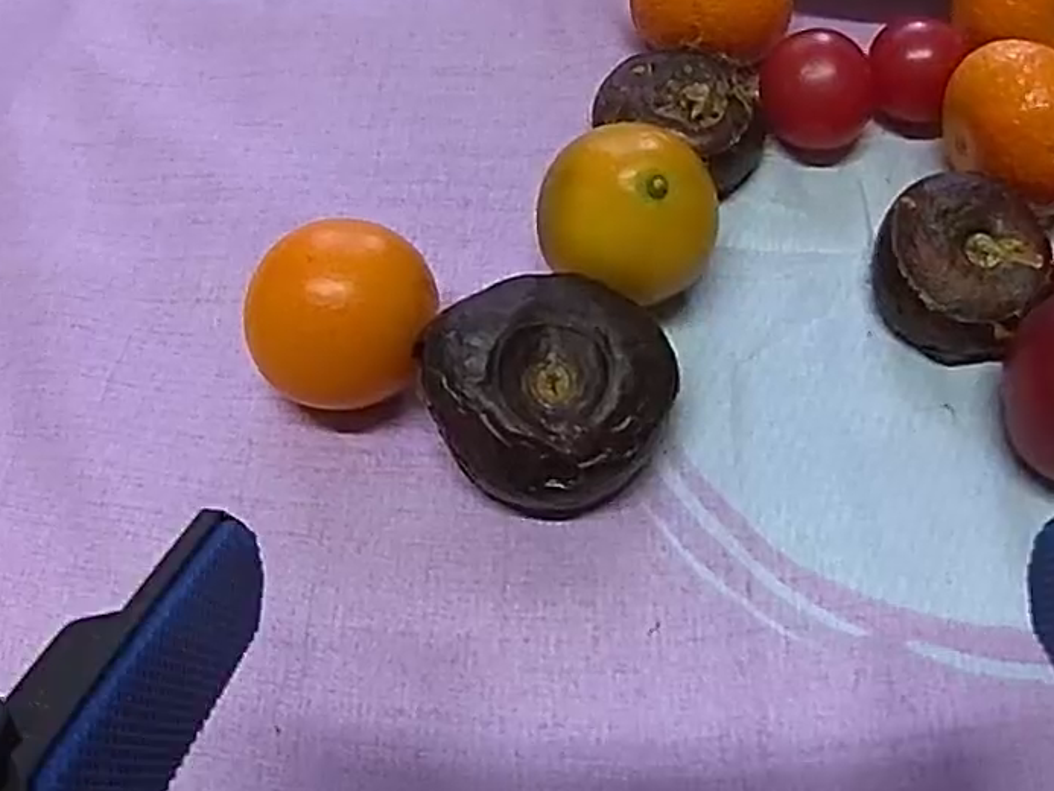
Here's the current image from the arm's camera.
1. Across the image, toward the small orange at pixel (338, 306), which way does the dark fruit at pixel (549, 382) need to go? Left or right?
left
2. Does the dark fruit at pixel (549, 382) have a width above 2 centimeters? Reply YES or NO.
YES
